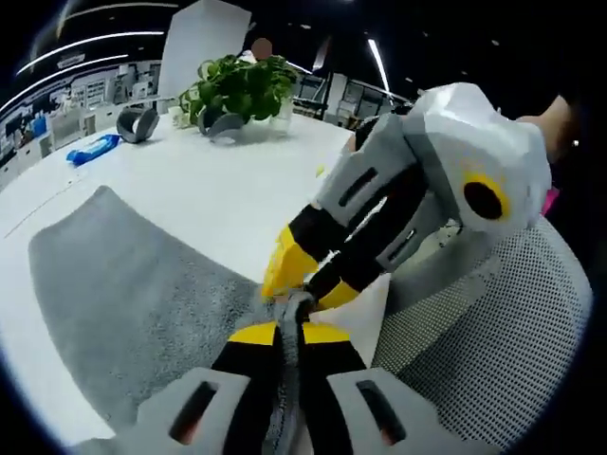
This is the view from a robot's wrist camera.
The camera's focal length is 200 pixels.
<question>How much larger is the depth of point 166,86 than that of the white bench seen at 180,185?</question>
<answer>About 75.2 in</answer>
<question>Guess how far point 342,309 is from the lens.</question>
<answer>About 7.1 in</answer>
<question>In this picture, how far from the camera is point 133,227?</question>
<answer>About 7.4 in</answer>
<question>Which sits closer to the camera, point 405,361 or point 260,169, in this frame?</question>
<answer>Point 405,361</answer>
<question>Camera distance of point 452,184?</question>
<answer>About 2.9 in</answer>
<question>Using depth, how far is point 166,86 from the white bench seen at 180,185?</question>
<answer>About 143.5 in</answer>
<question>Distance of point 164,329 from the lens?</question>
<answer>About 4.7 in</answer>
